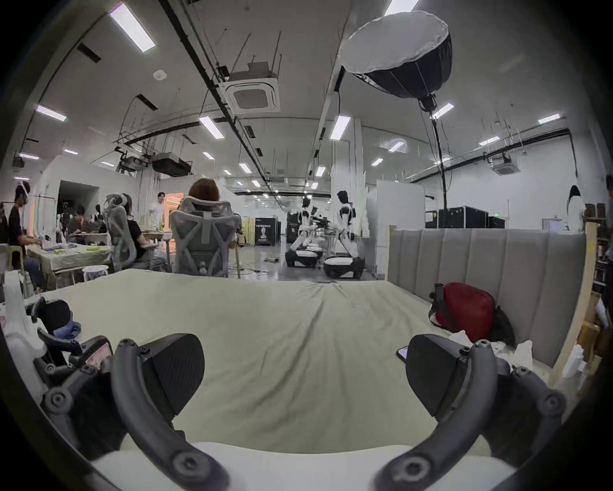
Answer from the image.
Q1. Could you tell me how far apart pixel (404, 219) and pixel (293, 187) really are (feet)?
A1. 21.3

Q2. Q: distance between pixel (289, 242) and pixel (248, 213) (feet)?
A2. 7.8

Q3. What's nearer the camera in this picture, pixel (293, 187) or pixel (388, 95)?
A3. pixel (388, 95)

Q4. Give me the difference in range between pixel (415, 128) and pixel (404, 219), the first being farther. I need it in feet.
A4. 7.5

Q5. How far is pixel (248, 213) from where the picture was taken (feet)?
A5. 27.1

